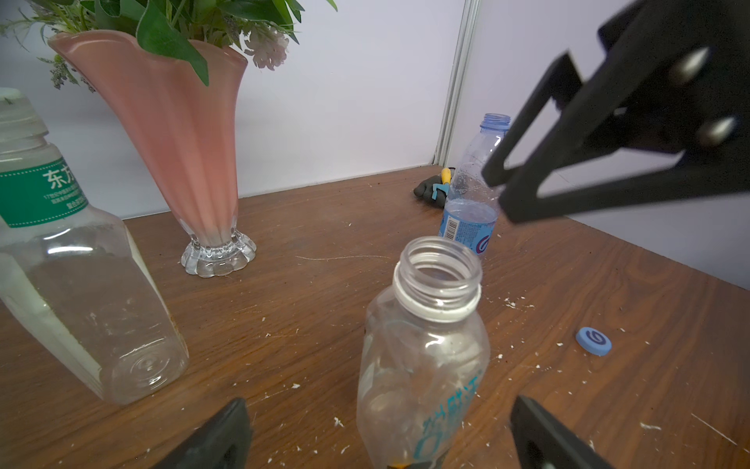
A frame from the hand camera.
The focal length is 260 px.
Moving the blue cap at (x=590, y=337) which way, right or left, would make it less off-centre in the picture? left
Suppose the blue cap at (x=590, y=337) was the goal and the gripper had been traveling to the right as the camera sees it. Has it overshot or stopped short? stopped short
